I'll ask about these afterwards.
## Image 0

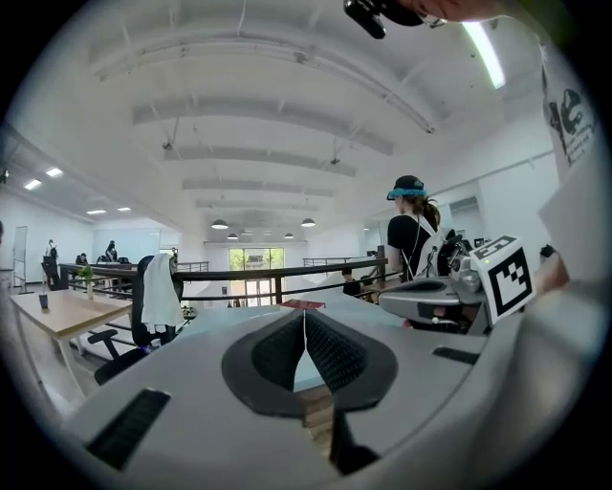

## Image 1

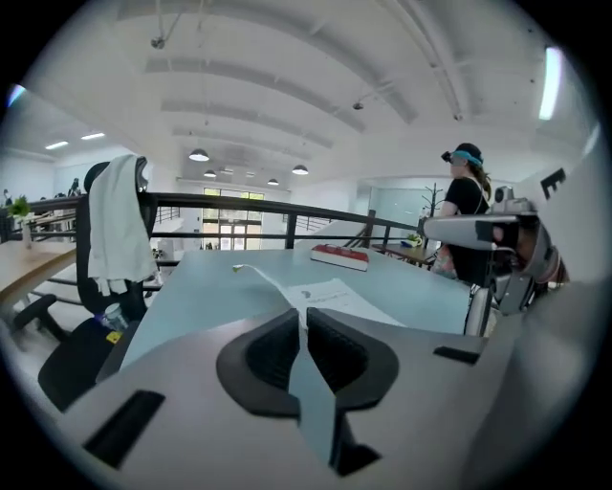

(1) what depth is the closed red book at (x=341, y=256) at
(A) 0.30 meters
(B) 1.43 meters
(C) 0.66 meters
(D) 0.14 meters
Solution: C
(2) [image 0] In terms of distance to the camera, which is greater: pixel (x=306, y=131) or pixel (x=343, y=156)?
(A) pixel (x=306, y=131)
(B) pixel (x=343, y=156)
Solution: B
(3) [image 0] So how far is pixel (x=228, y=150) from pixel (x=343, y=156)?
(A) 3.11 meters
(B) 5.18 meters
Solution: A
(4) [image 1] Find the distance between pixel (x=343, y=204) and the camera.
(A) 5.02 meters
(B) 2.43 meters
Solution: A
